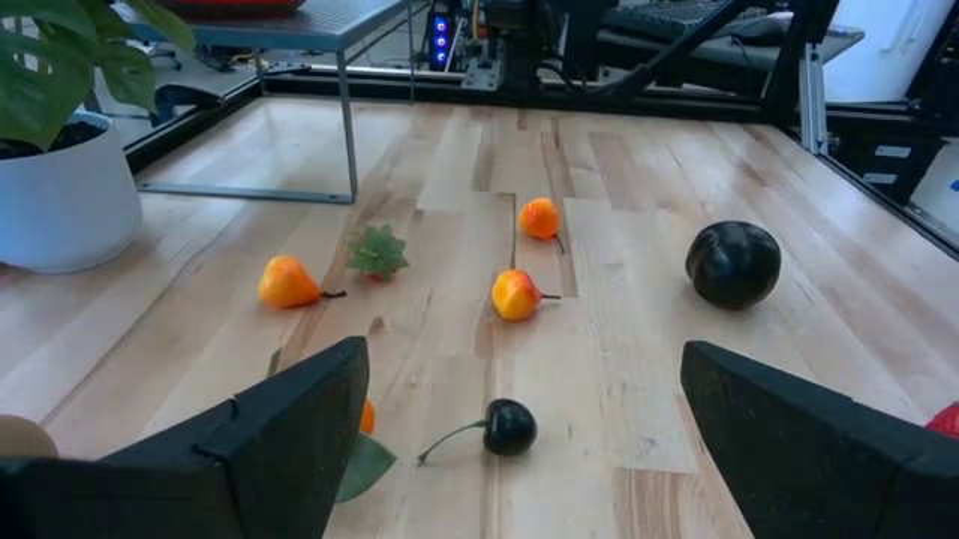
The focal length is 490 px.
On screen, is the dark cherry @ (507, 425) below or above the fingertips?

below

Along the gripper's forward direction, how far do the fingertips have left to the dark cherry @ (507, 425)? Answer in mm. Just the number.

82

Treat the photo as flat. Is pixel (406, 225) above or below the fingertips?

above

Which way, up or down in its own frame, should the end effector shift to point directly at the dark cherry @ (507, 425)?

down

